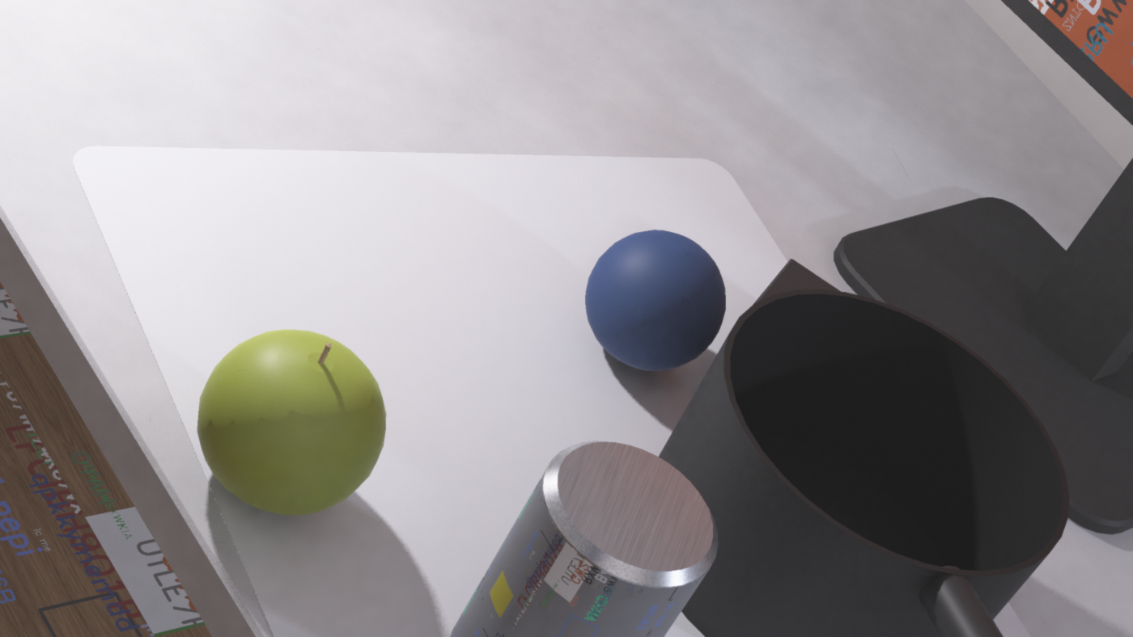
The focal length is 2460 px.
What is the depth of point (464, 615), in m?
0.997
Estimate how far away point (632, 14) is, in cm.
143.2
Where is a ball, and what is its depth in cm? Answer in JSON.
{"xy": [655, 300], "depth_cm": 114.8}
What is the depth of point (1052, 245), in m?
1.415
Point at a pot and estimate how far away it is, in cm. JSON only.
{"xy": [872, 466], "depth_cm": 119.5}
